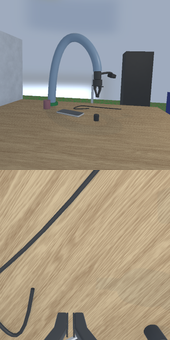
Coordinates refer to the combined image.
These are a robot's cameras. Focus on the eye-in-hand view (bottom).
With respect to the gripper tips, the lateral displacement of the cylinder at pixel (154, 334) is 14 cm right.
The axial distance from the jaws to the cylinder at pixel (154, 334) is 7 cm.
